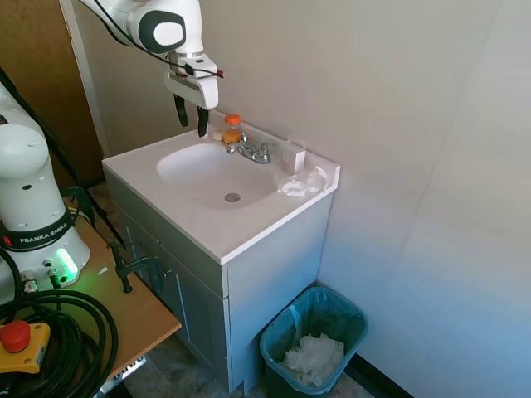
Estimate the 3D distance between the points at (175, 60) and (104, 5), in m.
0.174
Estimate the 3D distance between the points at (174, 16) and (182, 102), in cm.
25.3
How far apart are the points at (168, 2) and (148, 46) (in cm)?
10.1
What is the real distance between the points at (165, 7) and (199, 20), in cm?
8.9
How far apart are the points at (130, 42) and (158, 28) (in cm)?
9.3
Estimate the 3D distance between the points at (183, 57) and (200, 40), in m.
0.061
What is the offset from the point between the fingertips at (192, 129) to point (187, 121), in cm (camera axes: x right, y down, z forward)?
-2.2, -2.9, 2.1
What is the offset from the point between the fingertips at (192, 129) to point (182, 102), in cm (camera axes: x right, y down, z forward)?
-2.6, -7.3, -2.1
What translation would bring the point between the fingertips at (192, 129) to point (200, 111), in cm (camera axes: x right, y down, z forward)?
3.8, -3.0, -8.3
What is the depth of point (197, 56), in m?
0.791
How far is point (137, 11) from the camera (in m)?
0.680
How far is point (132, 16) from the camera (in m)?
0.684
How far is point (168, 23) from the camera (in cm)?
69.0
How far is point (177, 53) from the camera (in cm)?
77.5
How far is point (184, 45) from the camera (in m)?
0.762
